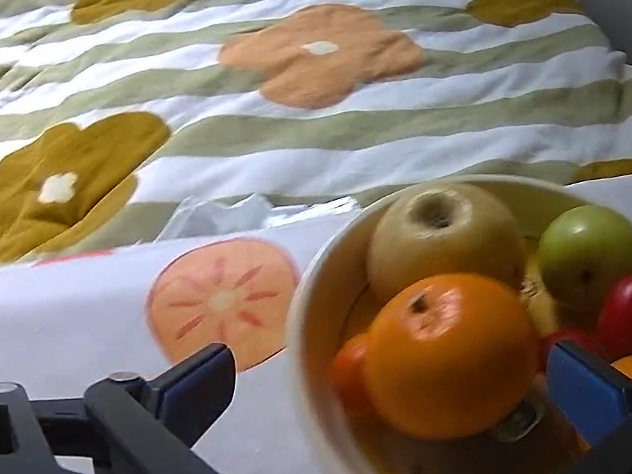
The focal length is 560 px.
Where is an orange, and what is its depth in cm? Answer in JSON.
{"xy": [451, 345], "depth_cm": 17.2}
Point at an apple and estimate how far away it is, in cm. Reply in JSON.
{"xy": [443, 227], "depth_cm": 23.1}
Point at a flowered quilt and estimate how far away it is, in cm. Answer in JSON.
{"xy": [51, 117], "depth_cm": 67.0}
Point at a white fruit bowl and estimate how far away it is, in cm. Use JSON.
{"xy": [373, 465], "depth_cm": 21.1}
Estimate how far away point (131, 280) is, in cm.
27.7
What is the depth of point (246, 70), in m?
0.731
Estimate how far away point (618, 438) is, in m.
0.078
